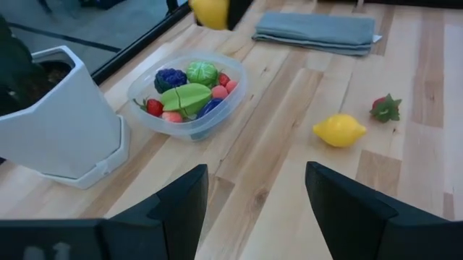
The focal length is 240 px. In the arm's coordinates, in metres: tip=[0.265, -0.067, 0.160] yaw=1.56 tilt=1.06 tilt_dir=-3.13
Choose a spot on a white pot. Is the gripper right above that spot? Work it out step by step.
White pot: pixel (69, 123)
Going straight down, the gripper lands: below the image
Gap right in the image ≈ -0.197 m
Gap up in the image ≈ 0.118 m
Image right, in the arm's axes = (cos(yaw), sin(yaw)) = (cos(1.56), sin(1.56)) = (0.011, 1.000)
Image up, in the arm's axes = (-sin(yaw), cos(yaw)) = (-1.000, 0.011)
Move = gap right * image right + gap up * image up = -0.197 * (0.011, 1.000) + 0.118 * (-1.000, 0.011) = (-0.120, -0.196) m
New position = tip + move = (0.265, -0.067) + (-0.120, -0.196) = (0.145, -0.263) m
Length of the move = sqrt((-0.120)^2 + (-0.196)^2) = 0.230 m
Lined up (within 0.02 m)? 0.230 >= 0.02, so no
